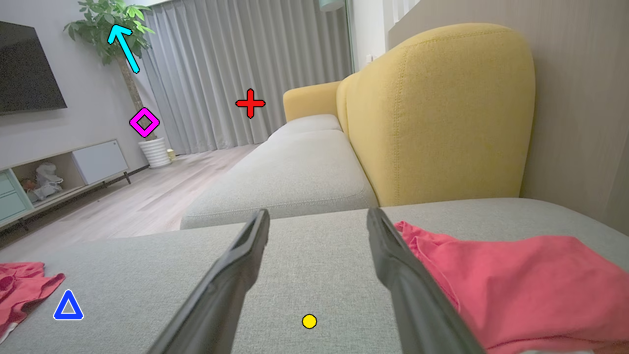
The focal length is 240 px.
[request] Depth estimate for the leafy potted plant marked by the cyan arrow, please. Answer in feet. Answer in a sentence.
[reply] The z-distance from the camera to the leafy potted plant marked by the cyan arrow is 8.5ft.
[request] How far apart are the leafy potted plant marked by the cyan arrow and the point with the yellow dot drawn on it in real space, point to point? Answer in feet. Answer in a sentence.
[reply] Going straight from the leafy potted plant marked by the cyan arrow to the point with the yellow dot drawn on it covers 12.6ft.
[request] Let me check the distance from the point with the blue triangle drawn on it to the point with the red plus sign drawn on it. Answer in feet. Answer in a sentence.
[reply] A straight line from the point with the blue triangle drawn on it to the point with the red plus sign drawn on it would be 12.3ft long.
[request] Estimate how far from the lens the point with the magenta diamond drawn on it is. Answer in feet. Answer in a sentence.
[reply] The point with the magenta diamond drawn on it lies at roughly 10.4ft from the camera.
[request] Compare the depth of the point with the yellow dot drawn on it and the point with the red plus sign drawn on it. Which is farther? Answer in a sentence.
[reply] In this photo, of the point with the yellow dot drawn on it and the point with the red plus sign drawn on it, the more distant one is the point with the red plus sign drawn on it.
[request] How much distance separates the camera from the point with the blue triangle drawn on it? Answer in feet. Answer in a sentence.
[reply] The depth of the point with the blue triangle drawn on it is 1.0ft.
